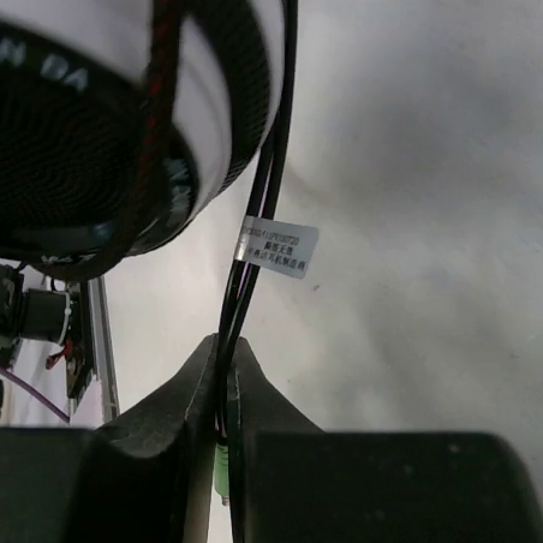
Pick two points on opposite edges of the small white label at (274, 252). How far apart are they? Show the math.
Actual size ≈ 1.2 cm
Opposite edges: (270, 269), (282, 222)
Apparent size = √((282 − 270)² + (269 − 222)²) = 49 px
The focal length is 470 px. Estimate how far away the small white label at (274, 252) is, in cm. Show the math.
Distance from the camera = focal length × actual size ÷ apparent size = 470 × 1.2 ÷ 49 = 11.5 cm
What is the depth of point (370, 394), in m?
0.170
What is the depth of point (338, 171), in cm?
20.8
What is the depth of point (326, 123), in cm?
22.2
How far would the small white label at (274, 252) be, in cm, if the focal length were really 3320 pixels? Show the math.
Distance from the camera = focal length × actual size ÷ apparent size = 3320 × 1.2 ÷ 49 = 81.3 cm
